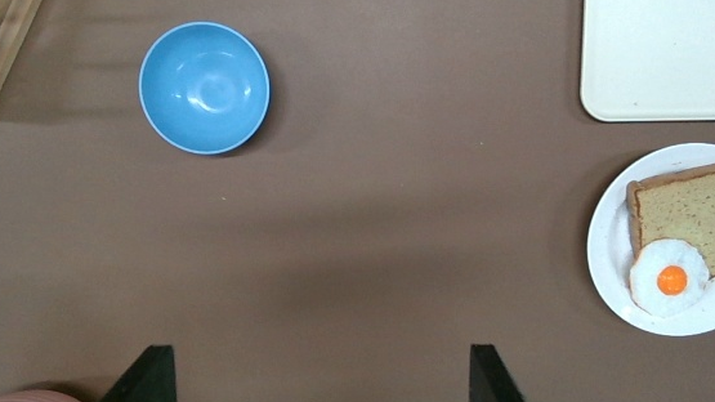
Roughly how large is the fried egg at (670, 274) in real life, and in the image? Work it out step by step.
Actual span ≈ 8.2 cm
Opposite edges: (631, 294), (702, 258)
Apparent span = √((702 − 631)² + (294 − 258)²) = 80 px
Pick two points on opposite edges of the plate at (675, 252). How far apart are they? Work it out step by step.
Actual span ≈ 22.0 cm
Opposite edges: (675, 146), (675, 335)
Apparent span = 335 − 146 = 189 px
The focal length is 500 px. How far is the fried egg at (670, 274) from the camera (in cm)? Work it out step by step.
Distance = focal length × actual span ÷ apparent span = 500 × 8.2 ÷ 80 = 51.2 cm
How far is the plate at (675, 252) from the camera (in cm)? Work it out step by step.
Distance = focal length × actual span ÷ apparent span = 500 × 22.0 ÷ 189 = 58.2 cm
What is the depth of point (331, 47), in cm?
55.6
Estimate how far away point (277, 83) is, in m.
0.560
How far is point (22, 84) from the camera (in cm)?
56.1
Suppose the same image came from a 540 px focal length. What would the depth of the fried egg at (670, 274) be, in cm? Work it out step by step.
Distance = focal length × actual span ÷ apparent span = 540 × 8.2 ÷ 80 = 55.4 cm
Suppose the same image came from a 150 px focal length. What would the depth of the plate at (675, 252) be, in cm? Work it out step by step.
Distance = focal length × actual span ÷ apparent span = 150 × 22.0 ÷ 189 = 17.5 cm
